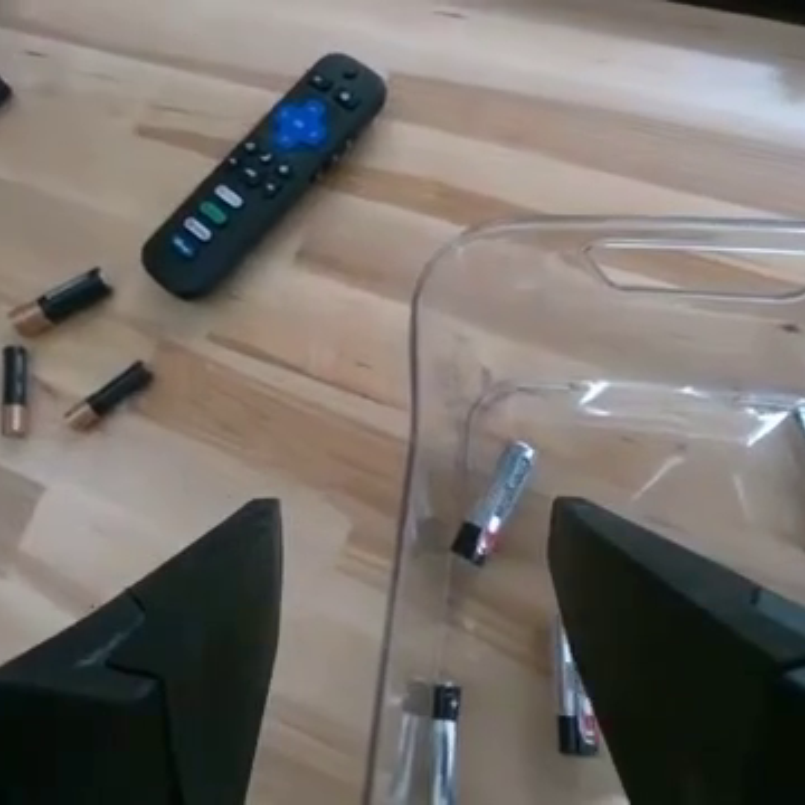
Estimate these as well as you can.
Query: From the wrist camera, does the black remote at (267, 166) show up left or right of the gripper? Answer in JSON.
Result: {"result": "left"}
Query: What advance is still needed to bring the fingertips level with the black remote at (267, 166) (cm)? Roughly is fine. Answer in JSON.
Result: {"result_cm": 25}
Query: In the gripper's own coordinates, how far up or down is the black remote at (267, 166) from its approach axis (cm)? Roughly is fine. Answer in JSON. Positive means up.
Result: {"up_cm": 4}
